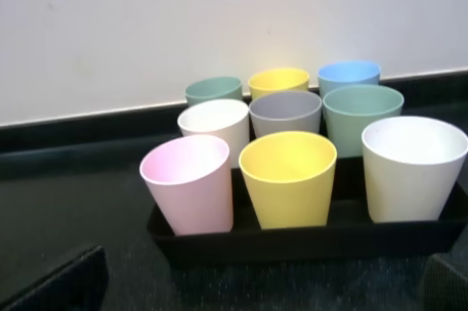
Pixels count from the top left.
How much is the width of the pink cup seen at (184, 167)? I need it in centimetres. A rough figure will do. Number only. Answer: 7
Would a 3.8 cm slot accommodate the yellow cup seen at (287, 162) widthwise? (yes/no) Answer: No.
